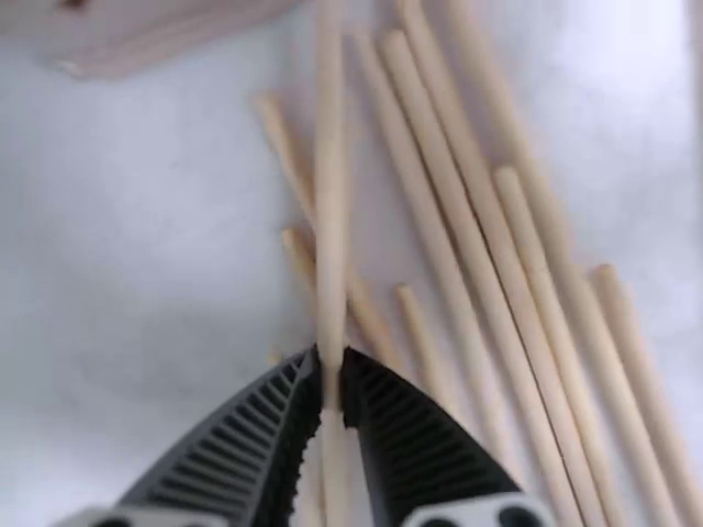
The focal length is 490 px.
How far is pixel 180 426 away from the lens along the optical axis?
0.158 metres

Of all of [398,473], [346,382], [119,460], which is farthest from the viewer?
[119,460]

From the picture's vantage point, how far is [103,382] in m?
0.155

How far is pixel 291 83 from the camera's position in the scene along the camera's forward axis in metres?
0.130

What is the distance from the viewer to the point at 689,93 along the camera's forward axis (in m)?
0.119

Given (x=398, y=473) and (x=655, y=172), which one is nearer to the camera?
(x=398, y=473)

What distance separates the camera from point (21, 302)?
0.148m

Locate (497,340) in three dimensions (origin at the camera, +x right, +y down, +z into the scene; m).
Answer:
(0.042, 0.021, 0.143)

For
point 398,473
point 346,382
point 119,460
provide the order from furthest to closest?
point 119,460
point 346,382
point 398,473

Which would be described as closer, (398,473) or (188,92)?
(398,473)

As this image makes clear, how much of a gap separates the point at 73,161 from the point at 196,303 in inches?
1.99

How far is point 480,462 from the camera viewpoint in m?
0.090

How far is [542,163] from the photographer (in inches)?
5.06

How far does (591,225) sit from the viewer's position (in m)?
0.132

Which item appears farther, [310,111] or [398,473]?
[310,111]

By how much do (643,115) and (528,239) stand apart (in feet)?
0.130

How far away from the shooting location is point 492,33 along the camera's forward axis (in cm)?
12.1

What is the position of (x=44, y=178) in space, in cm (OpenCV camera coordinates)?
(-8.4, -2.5, 13.7)

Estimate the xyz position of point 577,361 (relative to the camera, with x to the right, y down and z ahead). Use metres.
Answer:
(0.065, 0.027, 0.143)

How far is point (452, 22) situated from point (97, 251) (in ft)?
0.374

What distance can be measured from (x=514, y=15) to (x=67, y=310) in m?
0.146

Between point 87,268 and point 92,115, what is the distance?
4.3 centimetres

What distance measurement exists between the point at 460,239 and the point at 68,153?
0.109 metres
